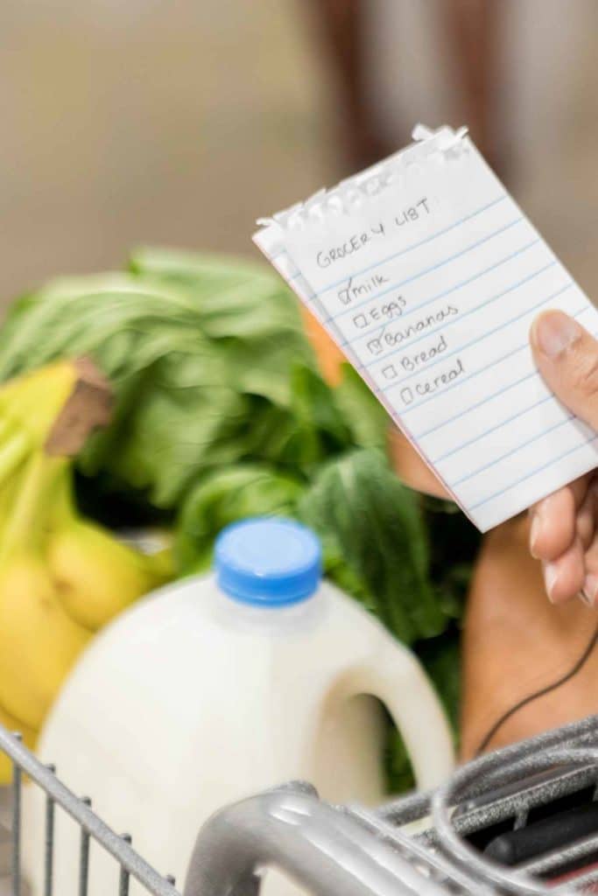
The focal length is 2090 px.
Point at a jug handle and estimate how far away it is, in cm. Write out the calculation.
Position in the image: (410, 710)
Edge pixels: (379, 649), (446, 779)
Size in the image = √((446 − 379)² + (779 − 649)²) = 146 px
True size ≈ 5.7 cm
Distance = focal length × true size / size in the image = 2090 × 5.7 / 146 = 81.6 cm
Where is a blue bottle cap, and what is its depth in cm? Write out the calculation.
Position in the image: (268, 562)
Edge pixels: (215, 557), (321, 565)
Size in the image = √((321 − 215)² + (565 − 557)²) = 106 px
True size ≈ 4.1 cm
Distance = focal length × true size / size in the image = 2090 × 4.1 / 106 = 80.8 cm
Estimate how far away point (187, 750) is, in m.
0.795
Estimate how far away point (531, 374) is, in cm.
76.8
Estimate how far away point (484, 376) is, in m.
0.756
